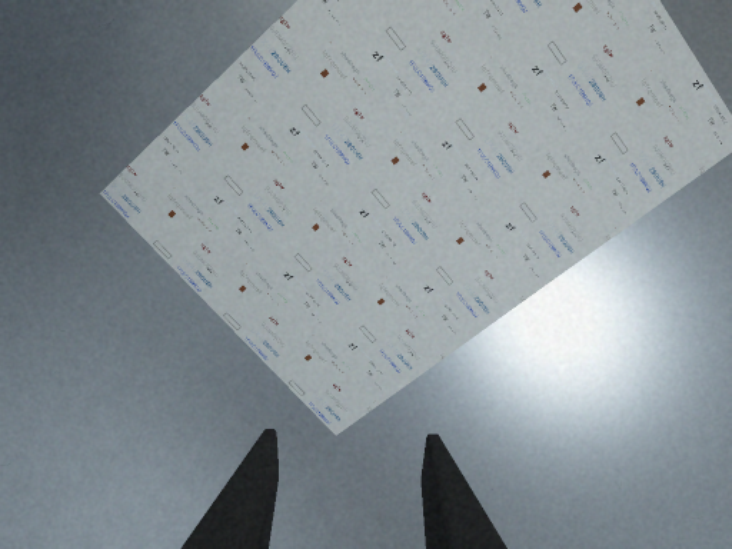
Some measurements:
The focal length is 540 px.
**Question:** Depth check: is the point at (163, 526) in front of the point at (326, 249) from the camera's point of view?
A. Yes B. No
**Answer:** B

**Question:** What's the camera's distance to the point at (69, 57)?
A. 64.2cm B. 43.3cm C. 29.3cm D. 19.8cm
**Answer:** C

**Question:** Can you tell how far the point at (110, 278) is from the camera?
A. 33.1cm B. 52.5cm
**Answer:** A

